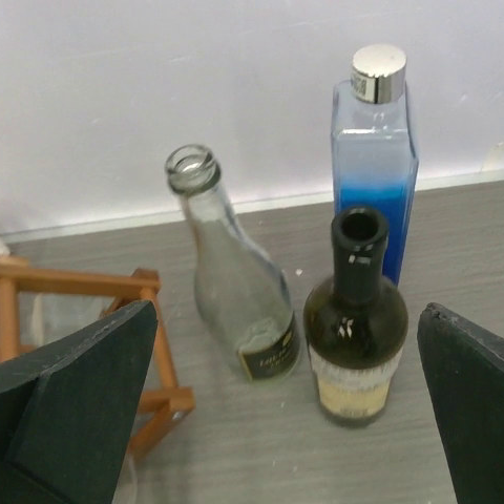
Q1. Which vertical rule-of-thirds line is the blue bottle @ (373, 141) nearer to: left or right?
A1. right

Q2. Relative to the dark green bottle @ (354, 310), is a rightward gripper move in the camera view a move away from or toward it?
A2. toward

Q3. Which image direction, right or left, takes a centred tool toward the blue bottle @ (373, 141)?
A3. right

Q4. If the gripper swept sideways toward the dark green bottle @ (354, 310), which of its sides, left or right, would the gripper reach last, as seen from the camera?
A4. right

